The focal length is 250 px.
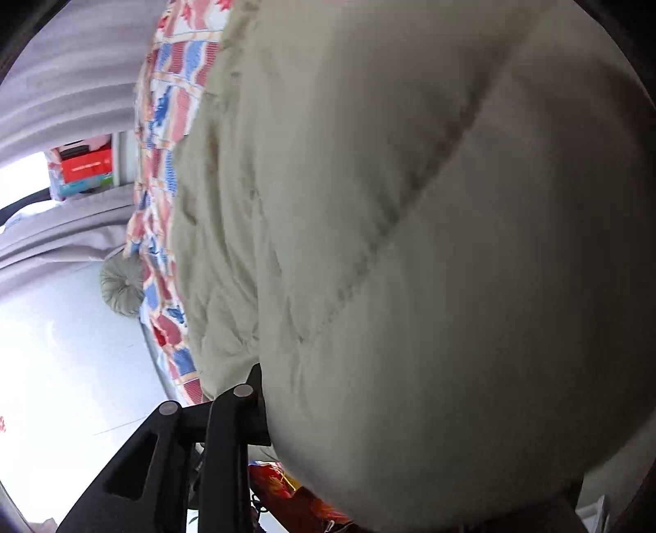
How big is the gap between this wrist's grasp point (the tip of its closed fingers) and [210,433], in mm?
79

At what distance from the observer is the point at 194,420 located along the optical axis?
0.215 feet

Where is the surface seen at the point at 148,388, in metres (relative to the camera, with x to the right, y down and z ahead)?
(-0.827, 0.518, 0.920)

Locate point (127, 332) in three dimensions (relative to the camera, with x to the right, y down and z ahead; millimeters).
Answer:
(-996, 266, 1000)

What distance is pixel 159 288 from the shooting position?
2.621 ft

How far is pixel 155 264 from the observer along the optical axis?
2.725 feet

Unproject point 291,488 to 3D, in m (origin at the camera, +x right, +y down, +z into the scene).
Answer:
(-0.153, 1.067, 0.967)

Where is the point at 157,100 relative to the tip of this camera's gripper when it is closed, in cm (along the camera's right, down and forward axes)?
(-44.1, -52.0, 31.2)

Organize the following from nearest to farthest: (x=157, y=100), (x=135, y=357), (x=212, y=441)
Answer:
1. (x=212, y=441)
2. (x=157, y=100)
3. (x=135, y=357)

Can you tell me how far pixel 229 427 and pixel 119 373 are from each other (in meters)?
1.310

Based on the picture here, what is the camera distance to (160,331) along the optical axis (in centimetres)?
84.9

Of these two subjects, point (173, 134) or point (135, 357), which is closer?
point (173, 134)

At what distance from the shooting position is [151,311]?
0.824m

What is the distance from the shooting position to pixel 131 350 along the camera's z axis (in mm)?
970

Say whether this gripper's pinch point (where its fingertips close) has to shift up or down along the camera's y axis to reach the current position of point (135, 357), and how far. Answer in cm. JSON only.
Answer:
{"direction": "down", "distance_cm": 34.5}

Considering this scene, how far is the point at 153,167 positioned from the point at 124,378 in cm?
98.3

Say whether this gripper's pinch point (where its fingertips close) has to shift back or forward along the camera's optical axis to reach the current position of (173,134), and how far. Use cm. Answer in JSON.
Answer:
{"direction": "forward", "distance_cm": 32.2}

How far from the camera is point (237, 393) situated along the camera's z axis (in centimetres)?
7.7

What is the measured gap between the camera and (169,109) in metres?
0.427

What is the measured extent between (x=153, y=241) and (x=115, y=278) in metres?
0.500

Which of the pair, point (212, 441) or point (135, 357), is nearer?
point (212, 441)

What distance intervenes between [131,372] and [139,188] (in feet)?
2.787

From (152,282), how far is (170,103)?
64.6cm

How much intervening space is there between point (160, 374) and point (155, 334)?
0.996 ft

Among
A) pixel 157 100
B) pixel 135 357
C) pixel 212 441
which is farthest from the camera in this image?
pixel 135 357

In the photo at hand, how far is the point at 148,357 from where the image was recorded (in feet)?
3.306

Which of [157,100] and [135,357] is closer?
[157,100]
